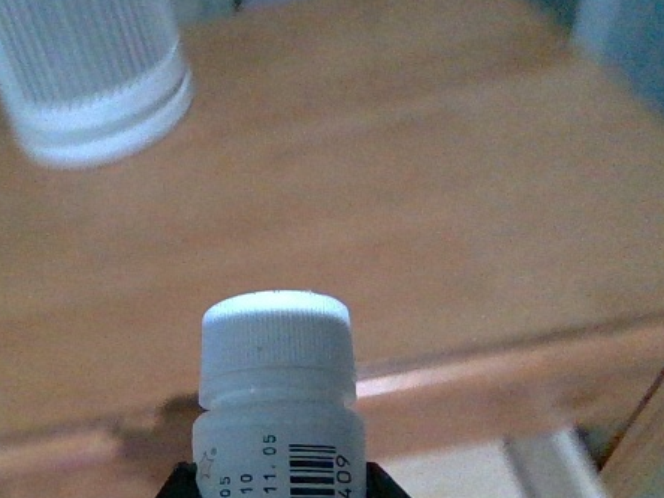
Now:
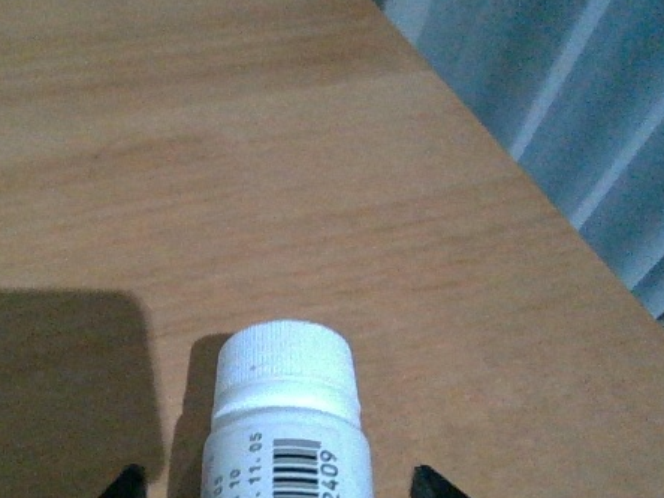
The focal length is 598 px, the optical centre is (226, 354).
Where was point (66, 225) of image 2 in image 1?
[388, 151]
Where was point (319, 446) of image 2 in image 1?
moved
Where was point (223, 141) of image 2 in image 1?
[464, 109]
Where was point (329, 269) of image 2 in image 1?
[524, 159]
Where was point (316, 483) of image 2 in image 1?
moved
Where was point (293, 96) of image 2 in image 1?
[505, 82]
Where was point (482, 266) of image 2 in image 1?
[612, 151]
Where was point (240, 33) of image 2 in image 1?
[471, 53]
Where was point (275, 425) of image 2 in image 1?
moved
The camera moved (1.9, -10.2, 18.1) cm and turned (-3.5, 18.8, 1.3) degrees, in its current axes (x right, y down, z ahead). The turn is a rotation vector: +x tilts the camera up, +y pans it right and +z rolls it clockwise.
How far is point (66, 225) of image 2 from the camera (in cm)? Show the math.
In image 1: (388, 151)
Lens distortion: small
With the camera's turn undone = (388, 151) rotated by (3.5, -18.8, -1.3) degrees = (184, 115)
Shift in x = 184 − 66 = 118 px
Pixels from centre = 184 − 226 = -42 px
Depth = (focal length × move right − pixels from centre × move ahead) ÷ shift = (598 × 1.9 − (-42) × 18.1) ÷ 118 = (1136.2 − (-760.2)) ÷ 118 = 1896.4 ÷ 118 = 16.1 cm
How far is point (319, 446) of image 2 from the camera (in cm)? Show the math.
In image 1: it moved, so can't triangulate
Depth by eye ≈ 9.5 cm
